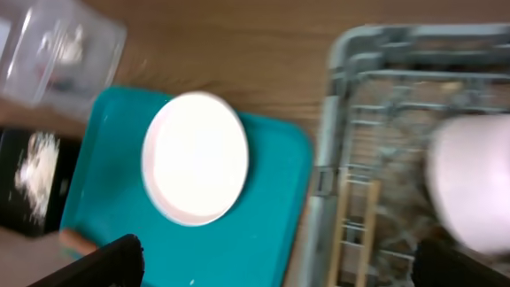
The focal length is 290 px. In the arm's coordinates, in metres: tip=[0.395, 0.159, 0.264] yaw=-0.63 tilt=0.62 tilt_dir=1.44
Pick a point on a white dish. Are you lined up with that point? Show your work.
White dish: pixel (196, 145)
Spot straight below the gripper: (350, 198)
Offset right in the picture ≈ -0.223 m
Offset up in the picture ≈ 0.070 m
Picture right, in the arm's axes = (cos(yaw), sin(yaw)) = (cos(-0.63), sin(-0.63)) = (0.808, -0.589)
Picture up, in the arm's axes = (-sin(yaw), cos(yaw)) = (0.589, 0.808)
Move = offset right × picture right + offset up × picture up = -0.223 × (0.808, -0.589) + 0.070 × (0.589, 0.808) = (-0.139, 0.188) m
Goal = tip + move = (0.395, 0.159) + (-0.139, 0.188) = (0.256, 0.347) m
Length of the move = √((-0.139)² + 0.188²) = 0.234 m
Lined up (within 0.02 m)? 0.234 ≥ 0.02, so no
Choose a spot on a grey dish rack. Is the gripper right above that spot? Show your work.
Grey dish rack: pixel (418, 74)
Spot straight below the gripper: (350, 198)
Offset right in the picture ≈ 0.077 m
Offset up in the picture ≈ 0.138 m
Picture right, in the arm's axes = (cos(yaw), sin(yaw)) = (cos(-0.63), sin(-0.63)) = (0.808, -0.589)
Picture up, in the arm's axes = (-sin(yaw), cos(yaw)) = (0.589, 0.808)
Move = offset right × picture right + offset up × picture up = 0.077 × (0.808, -0.589) + 0.138 × (0.589, 0.808) = (0.143, 0.066) m
Goal = tip + move = (0.395, 0.159) + (0.143, 0.066) = (0.538, 0.225) m
Length of the move = √(0.143² + 0.066²) = 0.157 m
Lined up (within 0.02 m)? 0.157 ≥ 0.02, so no
